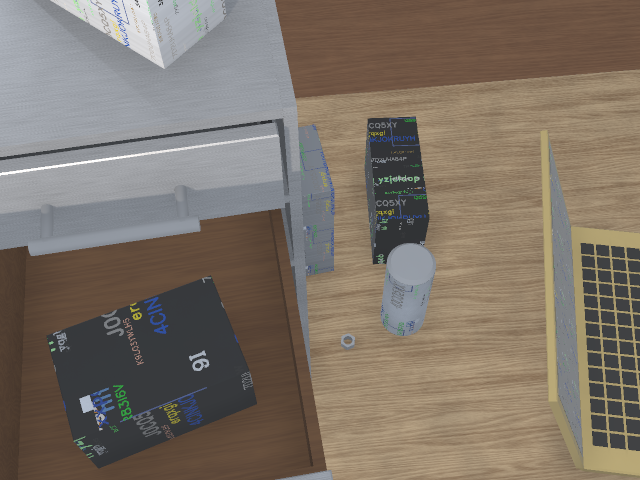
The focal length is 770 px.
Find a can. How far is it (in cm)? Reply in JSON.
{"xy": [407, 288], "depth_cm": 82.0}
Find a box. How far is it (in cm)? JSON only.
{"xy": [394, 185], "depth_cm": 91.5}
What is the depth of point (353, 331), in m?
0.93
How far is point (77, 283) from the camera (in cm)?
63.1
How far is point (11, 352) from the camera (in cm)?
57.3
